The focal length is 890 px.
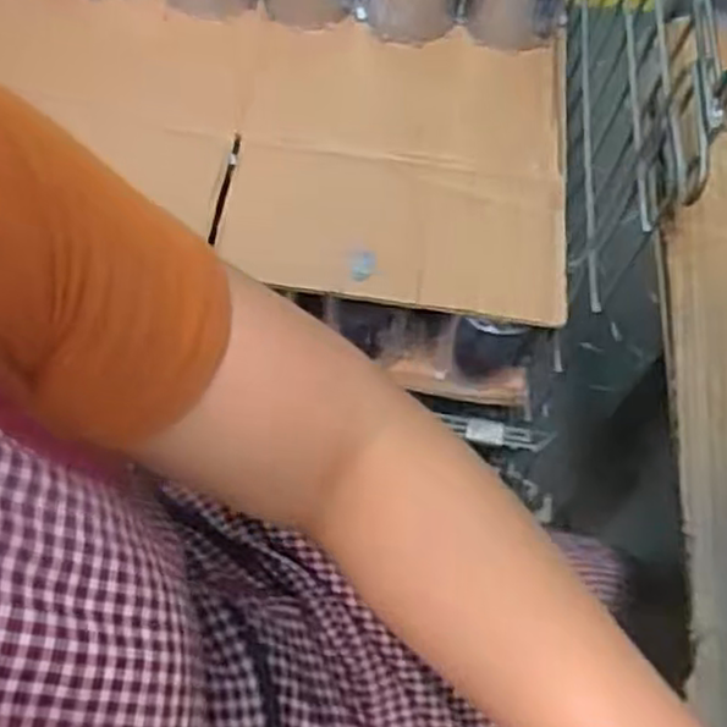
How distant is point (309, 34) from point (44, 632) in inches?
28.09

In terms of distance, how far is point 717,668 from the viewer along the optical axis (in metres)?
0.454

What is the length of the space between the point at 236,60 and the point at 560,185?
1.054ft

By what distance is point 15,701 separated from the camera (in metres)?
0.251

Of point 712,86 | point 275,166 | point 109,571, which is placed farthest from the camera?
point 275,166

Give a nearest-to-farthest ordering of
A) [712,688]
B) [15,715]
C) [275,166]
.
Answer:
[15,715], [712,688], [275,166]

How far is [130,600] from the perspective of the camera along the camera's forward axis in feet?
0.947

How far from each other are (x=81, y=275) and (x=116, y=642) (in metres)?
0.115

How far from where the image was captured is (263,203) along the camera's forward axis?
756 mm

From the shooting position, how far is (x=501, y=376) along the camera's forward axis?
82.2 cm

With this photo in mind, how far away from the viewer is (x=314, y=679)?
50.9 centimetres

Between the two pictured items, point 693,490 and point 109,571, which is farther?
point 693,490

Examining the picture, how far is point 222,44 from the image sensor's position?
2.730 ft

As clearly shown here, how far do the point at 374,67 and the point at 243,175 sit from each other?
16.8cm

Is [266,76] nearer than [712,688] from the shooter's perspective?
No

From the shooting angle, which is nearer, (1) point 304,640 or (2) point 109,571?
(2) point 109,571

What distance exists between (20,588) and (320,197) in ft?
1.820

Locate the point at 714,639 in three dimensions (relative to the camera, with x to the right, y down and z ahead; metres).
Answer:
(0.167, 0.131, 0.459)

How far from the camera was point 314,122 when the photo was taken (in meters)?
0.788

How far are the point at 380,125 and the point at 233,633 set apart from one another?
19.21 inches

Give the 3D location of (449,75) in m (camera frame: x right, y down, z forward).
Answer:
(0.079, -0.268, 0.820)

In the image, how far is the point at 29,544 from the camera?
25.4cm

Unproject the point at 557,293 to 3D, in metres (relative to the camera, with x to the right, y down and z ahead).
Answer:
(0.149, -0.055, 0.708)
